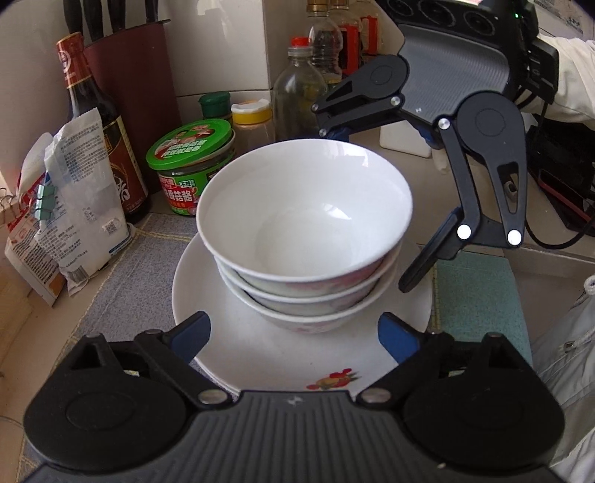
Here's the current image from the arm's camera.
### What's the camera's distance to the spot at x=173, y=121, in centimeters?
~32.8 cm.

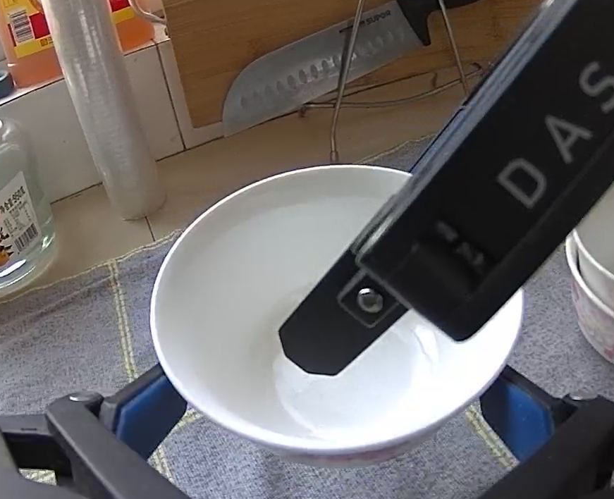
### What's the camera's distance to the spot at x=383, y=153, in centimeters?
~42.1 cm.

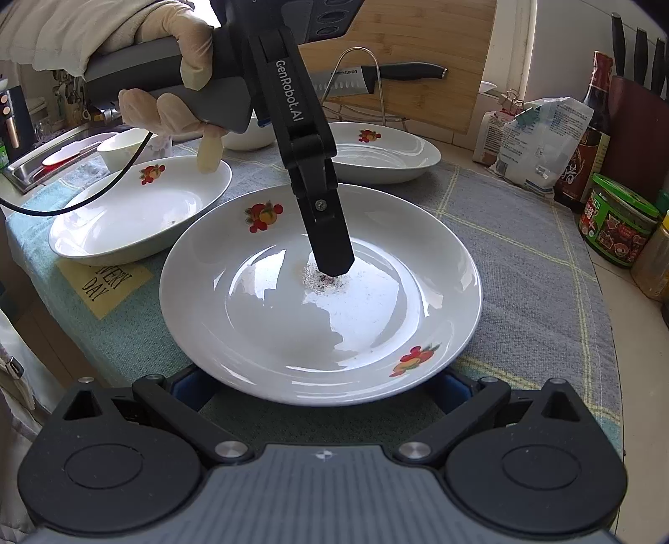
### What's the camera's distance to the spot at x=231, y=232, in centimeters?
~19.5 cm.

